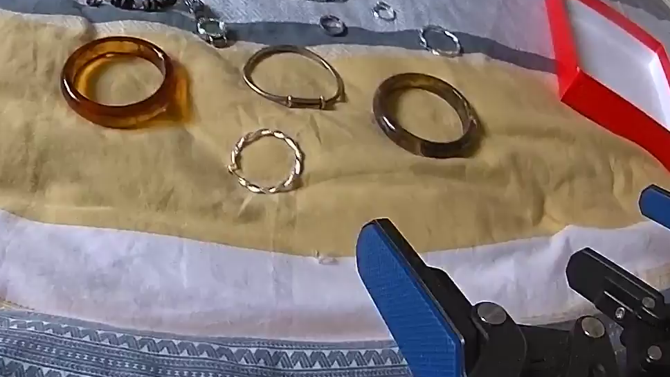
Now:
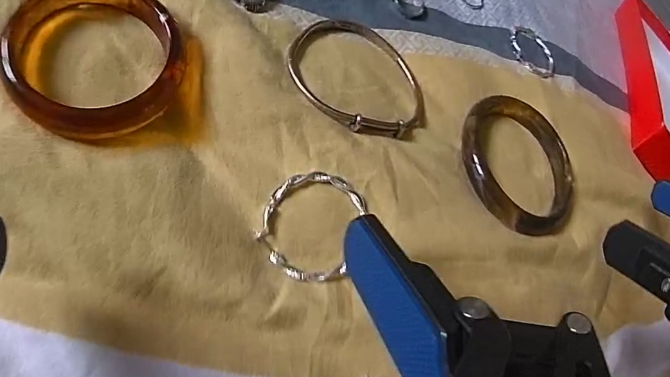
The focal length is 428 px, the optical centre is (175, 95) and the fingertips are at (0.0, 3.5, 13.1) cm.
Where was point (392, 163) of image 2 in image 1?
[316, 121]
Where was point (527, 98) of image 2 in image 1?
[432, 72]
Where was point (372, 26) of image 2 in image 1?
[304, 45]
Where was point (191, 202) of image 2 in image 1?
[186, 153]
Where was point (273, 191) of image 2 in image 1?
[236, 143]
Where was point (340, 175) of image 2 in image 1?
[278, 129]
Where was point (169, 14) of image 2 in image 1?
[165, 53]
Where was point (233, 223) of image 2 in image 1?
[214, 163]
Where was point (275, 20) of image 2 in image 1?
[234, 51]
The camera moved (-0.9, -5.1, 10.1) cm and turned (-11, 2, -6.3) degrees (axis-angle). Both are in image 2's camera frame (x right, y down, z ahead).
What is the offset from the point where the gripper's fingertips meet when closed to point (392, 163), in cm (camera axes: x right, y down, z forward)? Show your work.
In image 1: (316, 121)
Lens distortion: large, but it has little effect on this depth
With the camera's turn undone = (316, 121) rotated by (11, -2, 6.3) degrees = (301, 53)
Parallax in y = 53 - 163 = -110 px
Pixels from centre = 53 - 95 = -42 px
Depth = (focal length * move down - pixels from centre * move ahead) / parallax = (428 * (-5.1) - (-42) * 10.1) / (-110) = (-2182.8 - (-424.2)) / (-110) = -1758.6 / (-110) = 16.0 cm
Right of the camera: about 9.0 cm
Down from the camera: about 2.8 cm
From the fingertips = (right, down, depth) - fingertips = (9.0, 2.8, 16.0) - (0.0, 3.5, 13.1) = (9.0, -0.7, 2.9) cm
If I closed now, would that point be between the fingertips? no
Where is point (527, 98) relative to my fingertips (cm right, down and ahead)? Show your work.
In image 1: (432, 72)
Lens distortion: too large to triangulate
Depth by eye: about 17.8 cm
Right of the camera: about 19.6 cm
Down from the camera: about 0.2 cm
From the fingertips = (right, down, depth) - fingertips = (19.6, 0.2, 17.8) - (0.0, 3.5, 13.1) = (19.6, -3.3, 4.7) cm
If I closed now, would that point be between the fingertips? no
